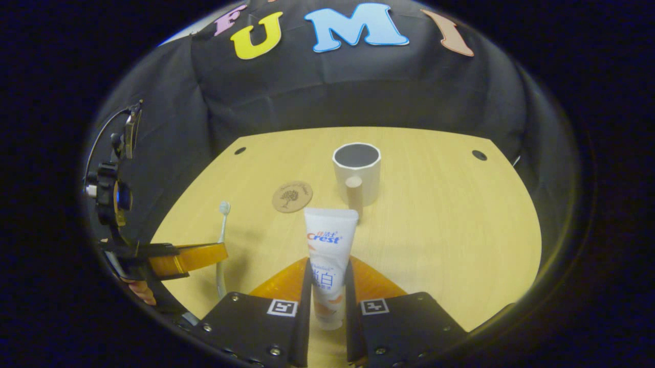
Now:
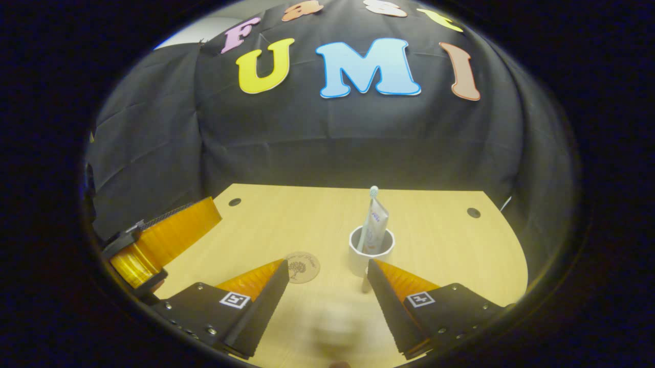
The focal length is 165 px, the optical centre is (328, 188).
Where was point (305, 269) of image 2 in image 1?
[297, 197]
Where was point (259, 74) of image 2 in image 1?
[253, 43]
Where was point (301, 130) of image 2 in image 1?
[299, 80]
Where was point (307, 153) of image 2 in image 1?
[306, 100]
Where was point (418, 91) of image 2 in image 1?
[407, 41]
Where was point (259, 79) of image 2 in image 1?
[254, 47]
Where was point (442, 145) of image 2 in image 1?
[440, 88]
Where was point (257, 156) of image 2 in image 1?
[260, 111]
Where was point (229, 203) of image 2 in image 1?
[235, 152]
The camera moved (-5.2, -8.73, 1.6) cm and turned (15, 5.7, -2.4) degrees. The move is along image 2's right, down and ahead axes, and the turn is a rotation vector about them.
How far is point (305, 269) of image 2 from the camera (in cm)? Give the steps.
Match in image 1: (297, 197)
Lens distortion: too large to triangulate
Estimated depth ≈ 29.8 cm
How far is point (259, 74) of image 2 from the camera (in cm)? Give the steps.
Match in image 1: (253, 43)
Lens distortion: too large to triangulate
Estimated depth ≈ 49.9 cm
